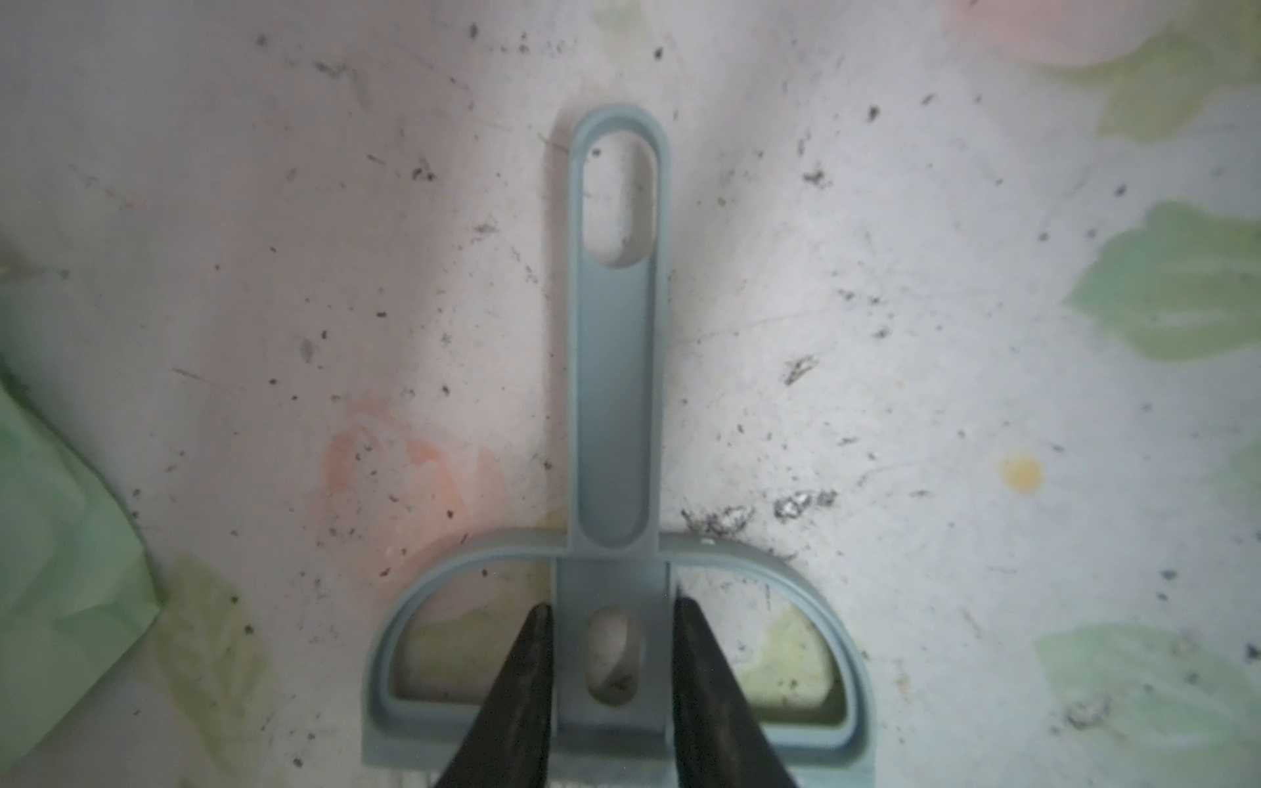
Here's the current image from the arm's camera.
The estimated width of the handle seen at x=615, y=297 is two centimetres.
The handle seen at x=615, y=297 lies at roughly nine centimetres from the camera.
